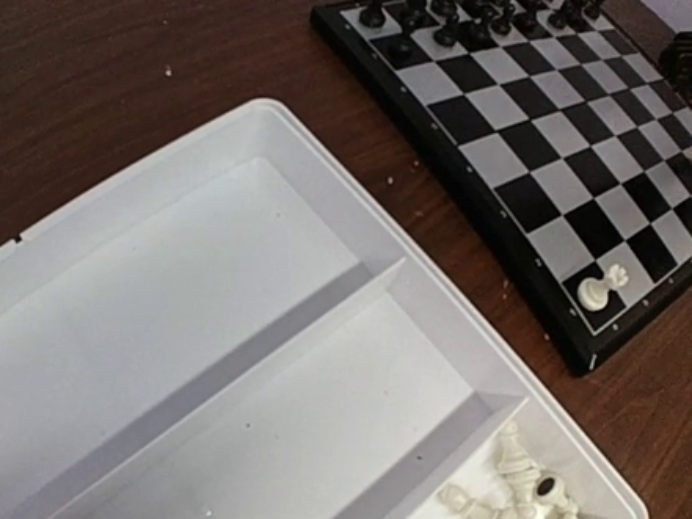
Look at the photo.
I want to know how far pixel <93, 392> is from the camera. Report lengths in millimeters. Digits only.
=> 204
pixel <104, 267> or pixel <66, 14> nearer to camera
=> pixel <104, 267>
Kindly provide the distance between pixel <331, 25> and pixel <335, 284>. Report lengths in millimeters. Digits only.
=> 181
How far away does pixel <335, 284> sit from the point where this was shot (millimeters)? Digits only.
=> 250
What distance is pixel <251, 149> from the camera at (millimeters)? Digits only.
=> 268
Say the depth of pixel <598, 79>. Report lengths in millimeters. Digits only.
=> 358
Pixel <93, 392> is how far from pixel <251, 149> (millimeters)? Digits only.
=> 143
